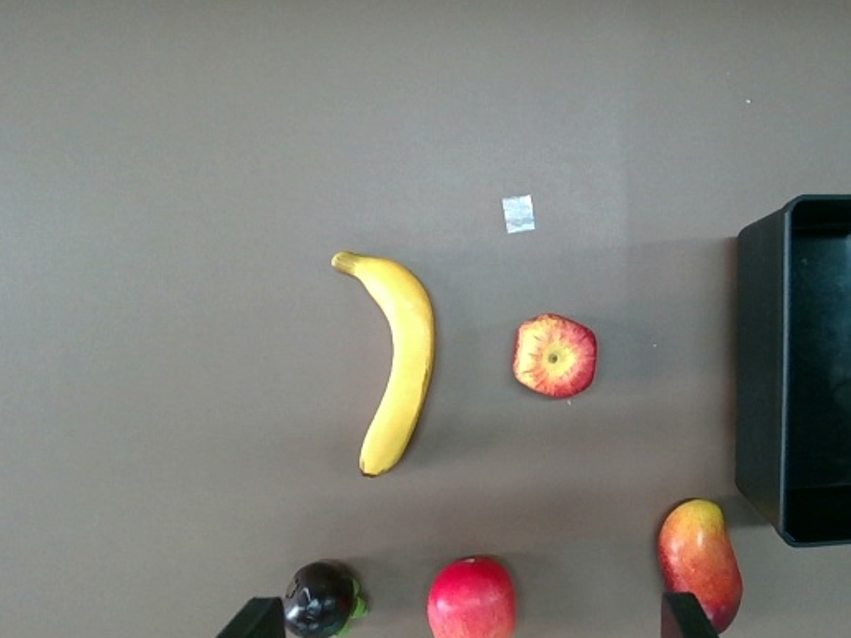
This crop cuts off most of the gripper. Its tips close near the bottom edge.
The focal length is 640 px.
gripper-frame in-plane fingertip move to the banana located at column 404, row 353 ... left by 82 mm / up by 43 mm
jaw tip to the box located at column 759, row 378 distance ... 385 mm
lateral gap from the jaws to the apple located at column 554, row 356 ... right by 39 mm
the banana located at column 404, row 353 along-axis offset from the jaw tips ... 362 mm
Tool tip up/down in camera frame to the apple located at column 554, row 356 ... up
